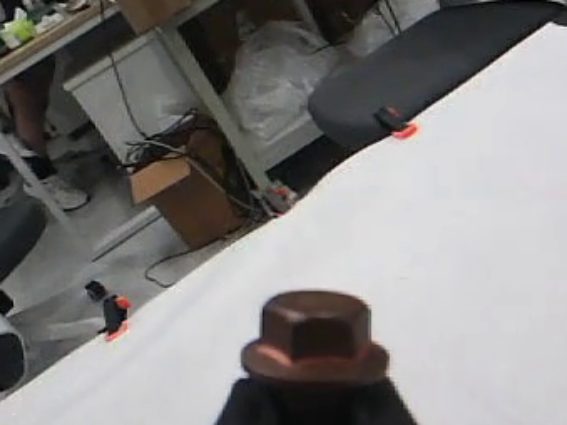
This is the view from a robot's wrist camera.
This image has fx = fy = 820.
Query: So is the surface at (x=435, y=56) further from the camera than 120 centimetres, would you say? Answer yes or no.
Result: Yes.
Query: I need the actual distance from the surface at (x=521, y=372) to the surface at (x=47, y=112), not the on-screen one. Roughly is fine. Spell it out.
Result: Two hundred seventy-nine centimetres.
Query: Which has the larger distance to the camera, the surface at (x=47, y=112) or the surface at (x=174, y=57)?
Result: The surface at (x=47, y=112).
Query: Straight-line distance, the surface at (x=559, y=46) to the surface at (x=199, y=121)? Roughly is fine. Spell it out.
Result: One hundred seventy-seven centimetres.
Query: If I'm looking through this camera, how far away is the surface at (x=199, y=121)? Roughly is fine. Spell it out.
Result: Two hundred thirty-six centimetres.
